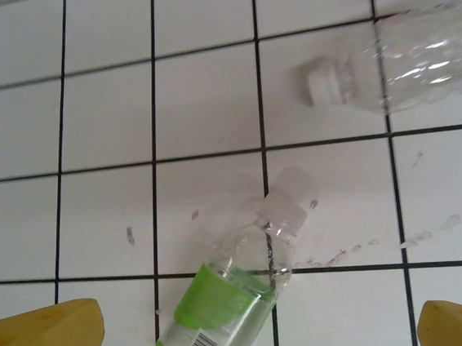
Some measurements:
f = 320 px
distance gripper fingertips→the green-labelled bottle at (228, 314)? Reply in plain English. The green-labelled bottle at (228, 314) is 4.5 inches away.
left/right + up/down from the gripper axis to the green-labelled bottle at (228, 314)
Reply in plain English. It's 0.7 inches to the left and 3.2 inches down.
